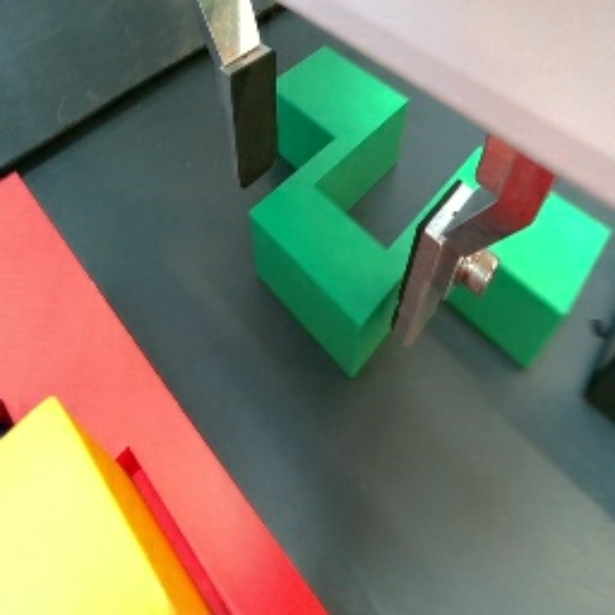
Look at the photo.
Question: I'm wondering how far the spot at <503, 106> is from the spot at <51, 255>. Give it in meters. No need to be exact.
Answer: Around 0.12 m

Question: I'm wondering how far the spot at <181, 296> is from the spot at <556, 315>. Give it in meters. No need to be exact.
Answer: Around 0.15 m

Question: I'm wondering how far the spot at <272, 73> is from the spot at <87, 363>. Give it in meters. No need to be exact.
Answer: Around 0.12 m

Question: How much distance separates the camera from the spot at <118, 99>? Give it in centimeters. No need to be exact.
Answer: Around 25 cm

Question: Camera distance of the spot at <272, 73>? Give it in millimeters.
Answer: Around 160 mm

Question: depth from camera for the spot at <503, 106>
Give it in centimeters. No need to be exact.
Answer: Around 6 cm

